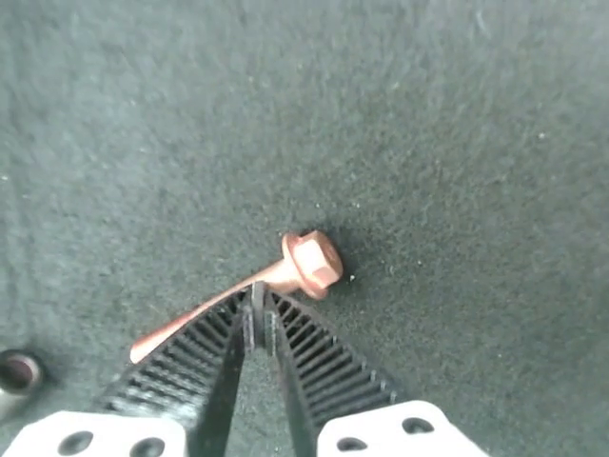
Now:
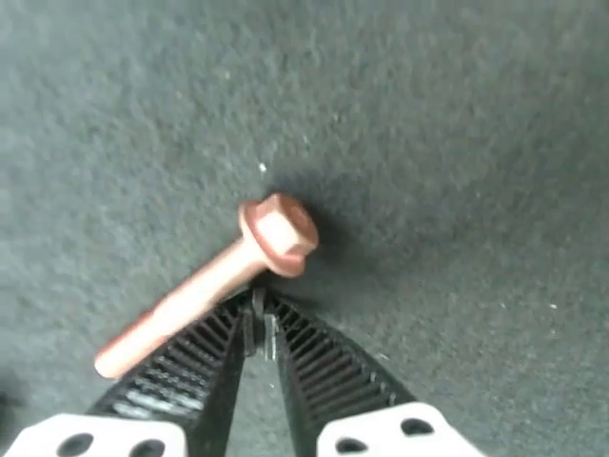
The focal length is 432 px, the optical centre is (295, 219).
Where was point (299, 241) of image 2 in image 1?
moved
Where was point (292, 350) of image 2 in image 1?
on the gripper
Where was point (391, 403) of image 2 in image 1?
on the gripper
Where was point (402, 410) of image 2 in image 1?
on the gripper
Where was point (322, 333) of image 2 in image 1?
on the gripper
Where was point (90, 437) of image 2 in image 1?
on the gripper
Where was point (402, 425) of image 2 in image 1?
on the gripper
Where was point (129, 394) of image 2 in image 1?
on the gripper
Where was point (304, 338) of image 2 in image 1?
on the gripper
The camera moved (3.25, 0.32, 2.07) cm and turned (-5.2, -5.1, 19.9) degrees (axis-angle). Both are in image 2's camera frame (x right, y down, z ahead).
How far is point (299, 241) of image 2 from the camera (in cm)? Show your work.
In image 1: it moved, so can't triangulate
Estimated depth: about 11.1 cm
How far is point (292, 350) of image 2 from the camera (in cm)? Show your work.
In image 1: it moves with the camera, so can't triangulate
Estimated depth: about 10.3 cm
